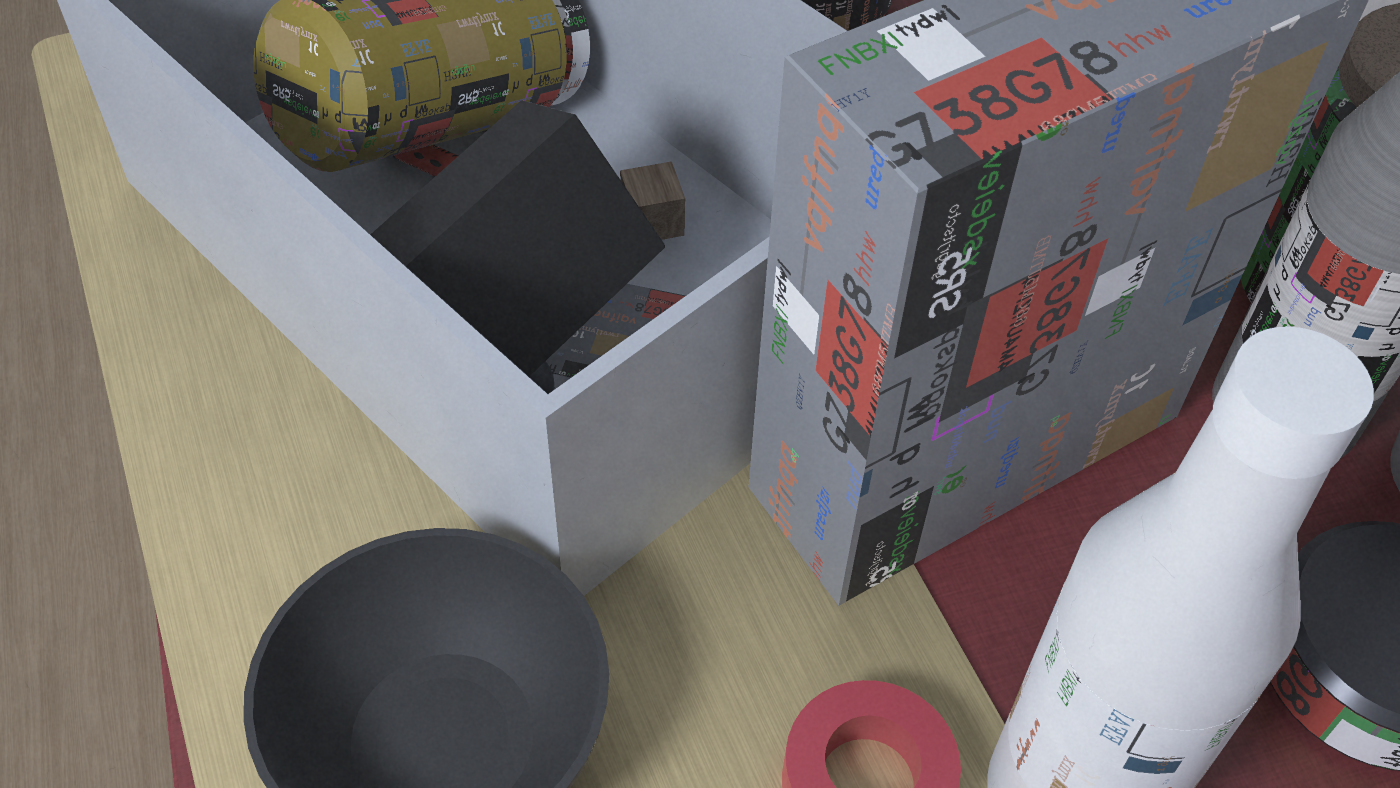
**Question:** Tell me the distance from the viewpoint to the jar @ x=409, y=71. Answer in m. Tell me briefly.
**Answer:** 0.602 m or so.

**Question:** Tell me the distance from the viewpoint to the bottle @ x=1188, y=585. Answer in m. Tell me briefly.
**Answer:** 0.375 m or so.

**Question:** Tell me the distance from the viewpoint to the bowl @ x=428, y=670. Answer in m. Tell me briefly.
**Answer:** 0.536 m or so.

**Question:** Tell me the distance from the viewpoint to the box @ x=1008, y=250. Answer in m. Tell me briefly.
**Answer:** 0.436 m or so.

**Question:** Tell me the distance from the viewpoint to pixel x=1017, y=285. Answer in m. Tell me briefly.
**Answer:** 0.455 m or so.

